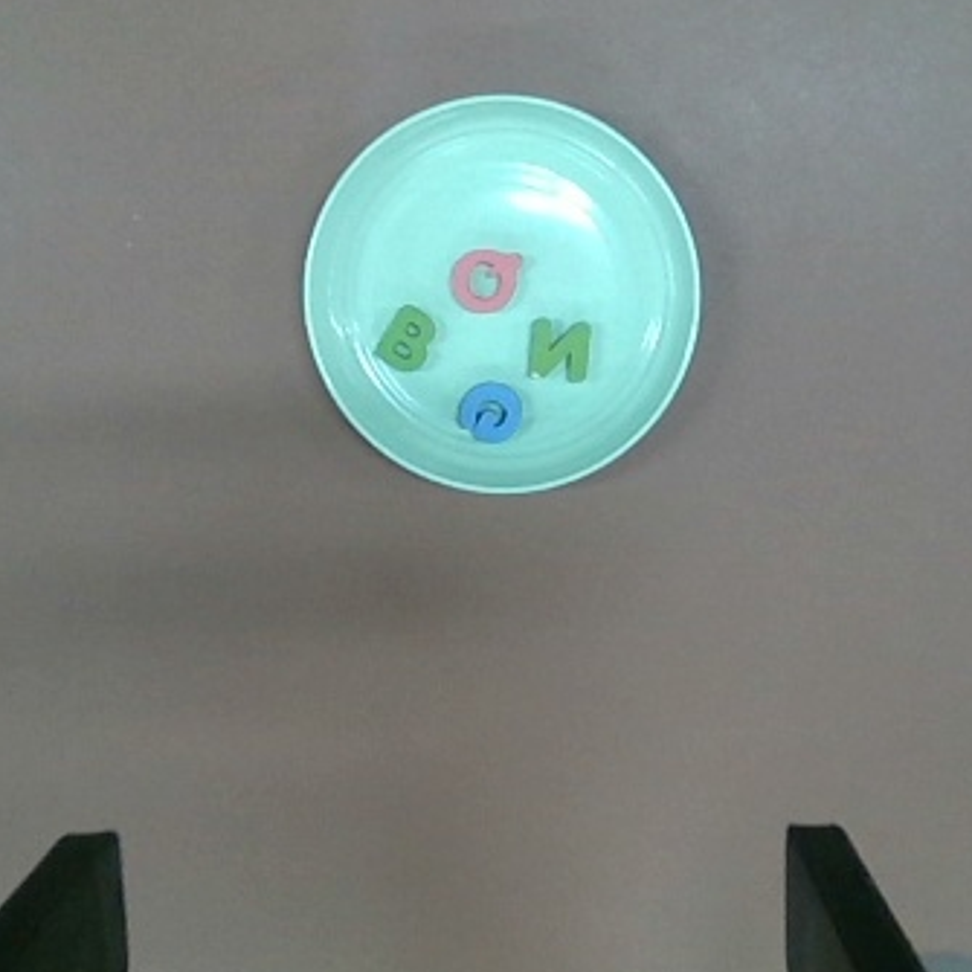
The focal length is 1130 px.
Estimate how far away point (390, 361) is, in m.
0.58
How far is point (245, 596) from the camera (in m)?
0.62
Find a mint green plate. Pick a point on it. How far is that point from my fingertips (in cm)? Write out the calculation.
Where the fingertips would meet: at (454, 848), depth ≈ 16.4 cm
Mint green plate: at (369, 221), depth ≈ 57.0 cm
Forward = object depth - fingertip depth = 57.0 - 16.4 = 40.6 cm
Right of the fingertips ≈ -7.0 cm
Down from the fingertips ≈ -17.0 cm
Distance = sqrt(forward^2 + right^2 + down^2) = sqrt(40.6^2 + (-7.0)^2 + (-17.0)^2) = 44.6 cm
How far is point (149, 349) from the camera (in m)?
0.60
